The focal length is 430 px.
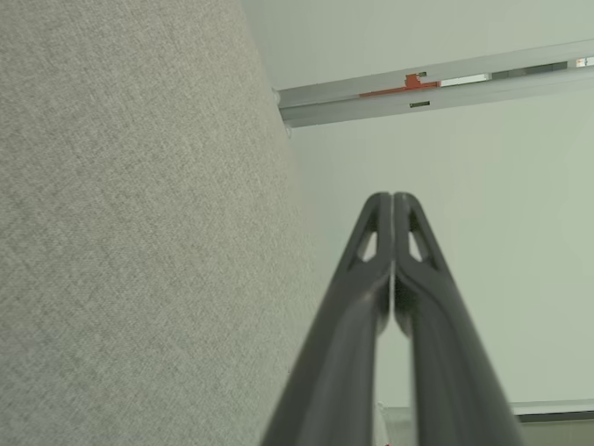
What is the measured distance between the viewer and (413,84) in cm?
69.0

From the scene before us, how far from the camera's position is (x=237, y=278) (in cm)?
30.1

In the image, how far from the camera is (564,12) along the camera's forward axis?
1.842 feet

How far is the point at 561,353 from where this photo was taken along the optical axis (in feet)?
3.299

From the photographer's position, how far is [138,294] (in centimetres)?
21.9

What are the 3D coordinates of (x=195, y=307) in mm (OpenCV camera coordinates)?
(-55, 47, 257)

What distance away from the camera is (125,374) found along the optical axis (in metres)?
0.210

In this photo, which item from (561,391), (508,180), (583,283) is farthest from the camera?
(561,391)

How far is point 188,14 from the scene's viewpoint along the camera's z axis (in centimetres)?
27.5

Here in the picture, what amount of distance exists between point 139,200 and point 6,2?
9.5cm

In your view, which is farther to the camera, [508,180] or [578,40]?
[508,180]

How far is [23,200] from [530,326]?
106.6 cm

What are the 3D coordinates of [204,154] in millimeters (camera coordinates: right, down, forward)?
(-56, -43, 277)

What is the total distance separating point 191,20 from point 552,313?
991 mm

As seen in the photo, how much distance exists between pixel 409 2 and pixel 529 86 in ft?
0.800

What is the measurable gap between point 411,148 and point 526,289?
440mm

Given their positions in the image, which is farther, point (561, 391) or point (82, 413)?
point (561, 391)

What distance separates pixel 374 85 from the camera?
27.91 inches

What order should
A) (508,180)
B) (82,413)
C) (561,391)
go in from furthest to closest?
(561,391) > (508,180) > (82,413)

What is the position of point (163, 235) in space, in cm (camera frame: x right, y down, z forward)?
(-6.7, 0.6, 23.8)

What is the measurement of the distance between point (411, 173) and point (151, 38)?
629mm

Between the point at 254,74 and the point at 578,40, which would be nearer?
the point at 254,74

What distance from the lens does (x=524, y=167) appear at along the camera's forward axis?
729 millimetres
